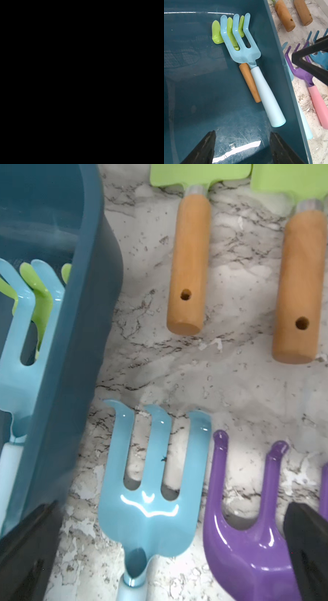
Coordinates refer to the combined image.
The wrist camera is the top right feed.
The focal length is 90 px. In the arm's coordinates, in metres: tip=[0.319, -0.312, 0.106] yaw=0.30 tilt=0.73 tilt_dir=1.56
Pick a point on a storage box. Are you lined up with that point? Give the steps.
Storage box: pixel (180, 84)
Spot straight below the gripper: (230, 121)
Offset right in the image ≈ -0.092 m
Offset up in the image ≈ 0.063 m
Image right, in the arm's axes = (cos(yaw), sin(yaw)) = (cos(0.30), sin(0.30)) = (0.955, 0.296)
Image up, in the arm's axes = (-sin(yaw), cos(yaw)) = (-0.296, 0.955)
Move = offset right * image right + offset up * image up = -0.092 * (0.955, 0.296) + 0.063 * (-0.296, 0.955) = (-0.107, 0.033) m
Target = tip + move = (0.319, -0.312) + (-0.107, 0.033) = (0.212, -0.279) m
Length of the move = sqrt((-0.107)^2 + 0.033^2) = 0.112 m
Lined up (within 0.02 m)? 0.112 >= 0.02, so no
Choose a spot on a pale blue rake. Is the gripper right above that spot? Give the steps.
Pale blue rake: pixel (260, 82)
Spot straight below the gripper: (230, 121)
Offset right in the image ≈ 0.048 m
Offset up in the image ≈ 0.067 m
Image right, in the arm's axes = (cos(yaw), sin(yaw)) = (cos(0.30), sin(0.30)) = (0.955, 0.296)
Image up, in the arm's axes = (-sin(yaw), cos(yaw)) = (-0.296, 0.955)
Move = offset right * image right + offset up * image up = 0.048 * (0.955, 0.296) + 0.067 * (-0.296, 0.955) = (0.026, 0.078) m
Target = tip + move = (0.319, -0.312) + (0.026, 0.078) = (0.345, -0.234) m
Length of the move = sqrt(0.026^2 + 0.078^2) = 0.082 m
Lined up (within 0.02 m)? 0.082 >= 0.02, so no
